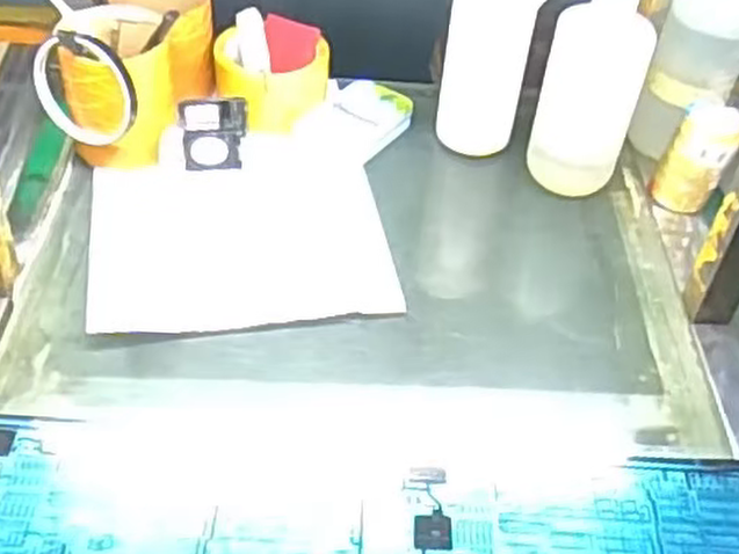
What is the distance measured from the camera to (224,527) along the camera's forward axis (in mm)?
487

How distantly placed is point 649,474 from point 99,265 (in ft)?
1.30

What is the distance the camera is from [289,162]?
717 millimetres

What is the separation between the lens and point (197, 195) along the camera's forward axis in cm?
68.9

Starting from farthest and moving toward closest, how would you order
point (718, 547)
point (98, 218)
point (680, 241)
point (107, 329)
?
point (680, 241), point (98, 218), point (107, 329), point (718, 547)

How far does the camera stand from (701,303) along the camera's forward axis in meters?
0.62

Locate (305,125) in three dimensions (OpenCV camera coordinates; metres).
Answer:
(-0.053, -0.126, 0.734)

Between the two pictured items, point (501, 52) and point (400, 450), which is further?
point (501, 52)

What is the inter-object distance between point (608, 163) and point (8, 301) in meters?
0.46

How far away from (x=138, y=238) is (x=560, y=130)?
337 millimetres

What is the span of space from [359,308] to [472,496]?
162mm

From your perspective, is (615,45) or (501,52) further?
(501,52)

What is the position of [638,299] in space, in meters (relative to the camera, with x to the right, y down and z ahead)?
(0.197, 0.017, 0.638)

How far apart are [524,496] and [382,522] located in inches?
3.39

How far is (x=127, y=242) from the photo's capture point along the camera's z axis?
64.9cm

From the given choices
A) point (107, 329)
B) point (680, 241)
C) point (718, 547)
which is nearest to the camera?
point (718, 547)

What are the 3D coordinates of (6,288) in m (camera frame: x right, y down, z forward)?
(-0.242, 0.007, 0.594)

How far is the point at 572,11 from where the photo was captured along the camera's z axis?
64.1 cm

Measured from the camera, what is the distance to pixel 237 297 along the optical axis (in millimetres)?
621

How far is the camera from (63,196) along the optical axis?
26.85 inches

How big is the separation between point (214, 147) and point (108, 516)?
0.31 m

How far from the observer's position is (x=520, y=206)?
0.76 metres

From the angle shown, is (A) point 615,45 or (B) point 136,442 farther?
(A) point 615,45
